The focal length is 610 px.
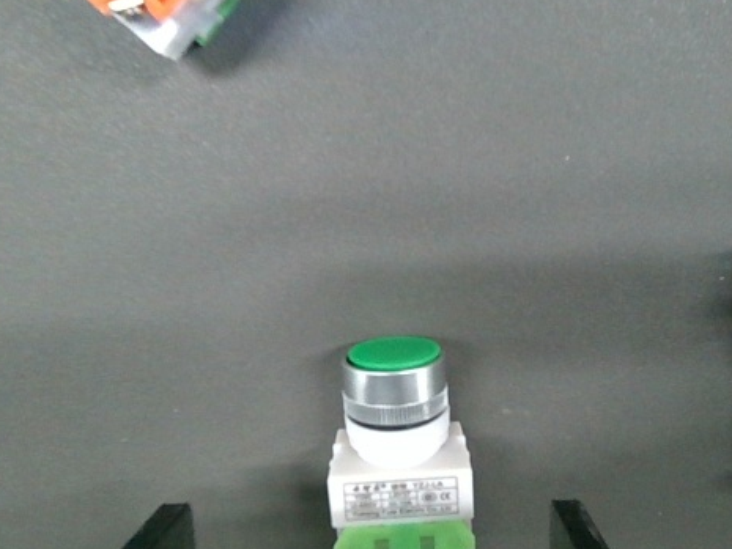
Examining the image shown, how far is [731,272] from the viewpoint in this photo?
165 mm

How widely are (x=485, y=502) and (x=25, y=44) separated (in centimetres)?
17.6

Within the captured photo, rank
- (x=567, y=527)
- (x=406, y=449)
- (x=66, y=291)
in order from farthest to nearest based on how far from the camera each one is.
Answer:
1. (x=66, y=291)
2. (x=406, y=449)
3. (x=567, y=527)

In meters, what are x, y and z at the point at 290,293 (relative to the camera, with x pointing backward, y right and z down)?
(-0.171, -0.021, 0.005)

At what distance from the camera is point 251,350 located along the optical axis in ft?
0.57

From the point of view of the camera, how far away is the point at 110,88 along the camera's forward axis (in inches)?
6.39

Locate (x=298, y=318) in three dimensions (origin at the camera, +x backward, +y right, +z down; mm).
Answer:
(-172, -19, 12)

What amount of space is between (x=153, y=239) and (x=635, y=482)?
15.7 cm

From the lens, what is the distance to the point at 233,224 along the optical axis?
0.549 feet

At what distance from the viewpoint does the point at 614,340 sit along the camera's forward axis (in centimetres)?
17.0

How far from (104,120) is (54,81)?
0.01 meters

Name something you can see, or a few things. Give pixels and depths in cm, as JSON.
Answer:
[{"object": "green-capped white button", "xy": [395, 464], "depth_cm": 15.2}]

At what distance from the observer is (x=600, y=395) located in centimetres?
17.3

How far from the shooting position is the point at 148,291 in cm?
17.2

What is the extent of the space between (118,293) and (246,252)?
0.04 meters

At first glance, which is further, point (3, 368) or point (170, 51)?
point (3, 368)

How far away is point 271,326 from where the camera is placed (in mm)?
173
